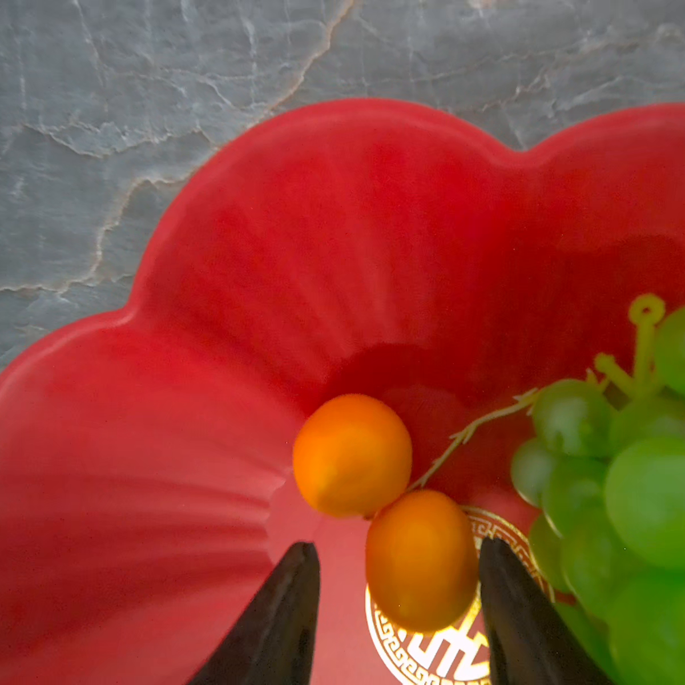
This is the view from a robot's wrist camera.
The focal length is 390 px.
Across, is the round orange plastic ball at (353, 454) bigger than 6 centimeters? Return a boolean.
False

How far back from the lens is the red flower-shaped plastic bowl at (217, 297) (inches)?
3.6 inches

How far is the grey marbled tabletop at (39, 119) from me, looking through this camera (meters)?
0.143 meters

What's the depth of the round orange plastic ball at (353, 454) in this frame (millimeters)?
98 millimeters

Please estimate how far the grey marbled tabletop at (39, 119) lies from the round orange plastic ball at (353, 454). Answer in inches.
6.6 inches

